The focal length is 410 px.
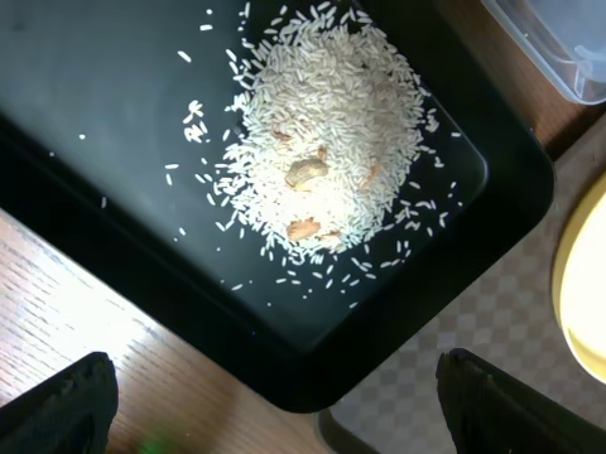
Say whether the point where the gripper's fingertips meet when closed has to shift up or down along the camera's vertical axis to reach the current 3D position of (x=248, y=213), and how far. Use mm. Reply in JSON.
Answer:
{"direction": "up", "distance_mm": 41}

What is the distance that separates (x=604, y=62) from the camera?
22.6 centimetres

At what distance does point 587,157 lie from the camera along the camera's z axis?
0.251m

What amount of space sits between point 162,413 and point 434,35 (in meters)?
0.270

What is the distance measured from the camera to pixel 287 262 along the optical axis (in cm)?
23.9

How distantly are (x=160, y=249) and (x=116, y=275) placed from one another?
3.6 cm

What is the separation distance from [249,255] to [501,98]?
14.8 centimetres

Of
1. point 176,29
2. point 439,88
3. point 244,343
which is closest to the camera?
point 176,29

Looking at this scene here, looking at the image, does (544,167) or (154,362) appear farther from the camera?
(154,362)

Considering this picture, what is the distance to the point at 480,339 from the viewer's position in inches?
11.12

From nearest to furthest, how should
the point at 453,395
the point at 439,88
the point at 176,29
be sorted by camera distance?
the point at 453,395 < the point at 176,29 < the point at 439,88

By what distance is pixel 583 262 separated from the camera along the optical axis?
0.884ft

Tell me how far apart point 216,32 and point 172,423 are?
0.242 m

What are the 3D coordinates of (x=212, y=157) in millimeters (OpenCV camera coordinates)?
(-48, -37, 212)

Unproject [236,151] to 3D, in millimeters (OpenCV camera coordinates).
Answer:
(-35, -39, 213)

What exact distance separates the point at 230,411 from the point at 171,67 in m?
0.217

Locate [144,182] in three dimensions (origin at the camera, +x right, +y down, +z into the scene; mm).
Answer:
(-84, -24, 211)

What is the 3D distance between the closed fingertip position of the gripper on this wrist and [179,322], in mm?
124

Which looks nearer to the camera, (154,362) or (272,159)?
(272,159)

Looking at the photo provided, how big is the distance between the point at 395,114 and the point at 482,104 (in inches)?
1.64

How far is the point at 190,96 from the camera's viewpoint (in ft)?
0.660

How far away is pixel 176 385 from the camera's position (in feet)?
0.848

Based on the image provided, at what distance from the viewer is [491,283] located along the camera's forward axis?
0.881 ft

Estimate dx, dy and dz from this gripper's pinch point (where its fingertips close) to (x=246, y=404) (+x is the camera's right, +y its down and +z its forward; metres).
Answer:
(-0.031, 0.085, 0.177)

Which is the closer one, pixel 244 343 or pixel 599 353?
pixel 244 343

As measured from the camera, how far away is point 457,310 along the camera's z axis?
10.69 inches

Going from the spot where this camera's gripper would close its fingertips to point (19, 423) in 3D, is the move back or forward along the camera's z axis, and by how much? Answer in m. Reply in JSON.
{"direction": "back", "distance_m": 0.036}
